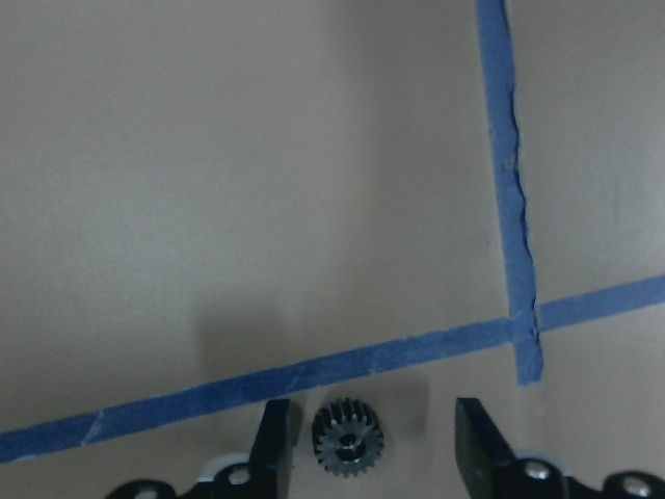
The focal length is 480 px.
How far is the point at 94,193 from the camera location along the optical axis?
13.4 centimetres

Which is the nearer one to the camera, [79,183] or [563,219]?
[79,183]

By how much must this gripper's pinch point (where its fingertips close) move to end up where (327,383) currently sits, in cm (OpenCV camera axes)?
(-1.5, -1.5, -0.6)

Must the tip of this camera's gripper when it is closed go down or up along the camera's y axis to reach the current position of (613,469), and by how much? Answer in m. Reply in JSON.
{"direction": "down", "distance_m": 0.022}

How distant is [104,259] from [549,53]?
0.144 meters

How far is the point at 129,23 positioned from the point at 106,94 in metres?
0.020

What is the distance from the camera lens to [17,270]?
135 mm

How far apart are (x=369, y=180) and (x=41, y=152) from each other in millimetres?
91

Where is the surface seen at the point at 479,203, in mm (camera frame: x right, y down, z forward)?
(45, -15, 150)

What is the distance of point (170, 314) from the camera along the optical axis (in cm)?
14.3

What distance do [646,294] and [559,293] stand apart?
0.107ft

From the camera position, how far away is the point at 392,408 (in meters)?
0.159

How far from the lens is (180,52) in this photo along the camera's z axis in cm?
13.1

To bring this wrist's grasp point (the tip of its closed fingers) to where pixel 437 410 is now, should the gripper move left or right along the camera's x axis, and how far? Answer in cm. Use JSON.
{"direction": "right", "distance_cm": 2.2}

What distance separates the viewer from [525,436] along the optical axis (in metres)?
0.168

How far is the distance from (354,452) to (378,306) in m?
0.046

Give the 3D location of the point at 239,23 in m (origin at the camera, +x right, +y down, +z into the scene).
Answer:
(-0.026, -0.062, 0.131)

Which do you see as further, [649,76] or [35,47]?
[649,76]

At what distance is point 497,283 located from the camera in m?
0.156

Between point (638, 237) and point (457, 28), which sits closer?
point (457, 28)

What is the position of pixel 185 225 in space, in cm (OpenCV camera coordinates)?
(-4.3, -0.8, 13.9)

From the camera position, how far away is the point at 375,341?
6.05 inches

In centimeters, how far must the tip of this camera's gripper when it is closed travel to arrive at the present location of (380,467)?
1.6

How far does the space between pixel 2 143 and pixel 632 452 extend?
0.747 ft

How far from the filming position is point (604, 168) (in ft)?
0.504
